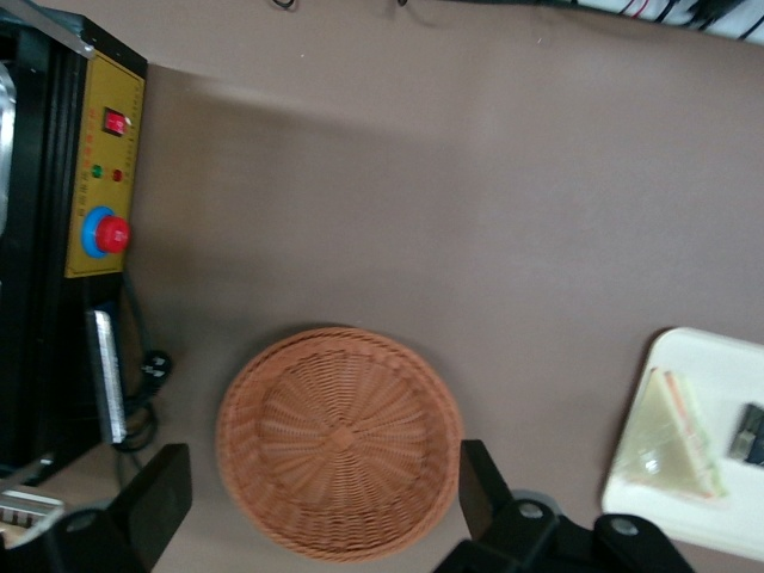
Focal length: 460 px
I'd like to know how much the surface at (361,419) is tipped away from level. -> ~1 deg.
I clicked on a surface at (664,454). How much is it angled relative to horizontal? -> ~0 deg.
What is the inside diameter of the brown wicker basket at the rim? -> ~276 millimetres.
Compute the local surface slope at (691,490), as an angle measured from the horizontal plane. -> ~0 deg.
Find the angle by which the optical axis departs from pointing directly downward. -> ~7 deg.
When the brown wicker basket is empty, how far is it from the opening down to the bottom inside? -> ~46 millimetres.
